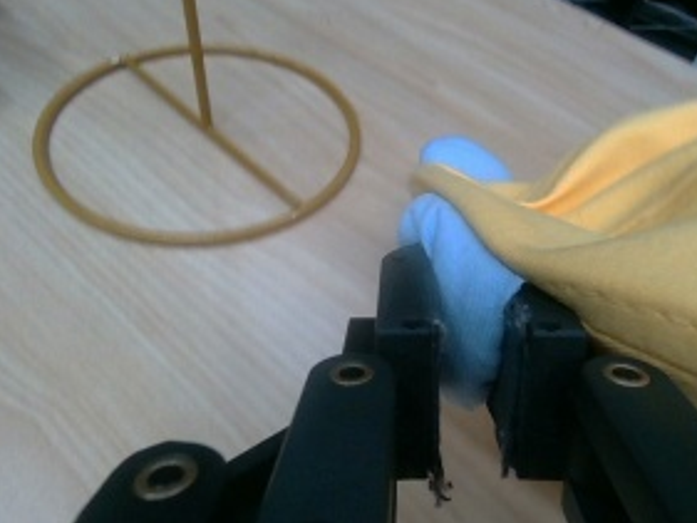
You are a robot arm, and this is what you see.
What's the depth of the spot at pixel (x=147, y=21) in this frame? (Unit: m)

Approximately 0.360 m.

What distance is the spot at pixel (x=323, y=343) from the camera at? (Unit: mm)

Approximately 219 mm.

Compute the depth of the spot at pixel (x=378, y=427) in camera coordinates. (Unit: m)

Approximately 0.061 m.

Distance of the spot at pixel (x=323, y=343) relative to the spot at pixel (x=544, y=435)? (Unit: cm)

Approximately 14.5 cm.

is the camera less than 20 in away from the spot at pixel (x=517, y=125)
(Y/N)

Y.

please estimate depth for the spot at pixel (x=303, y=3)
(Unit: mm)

Approximately 393 mm.

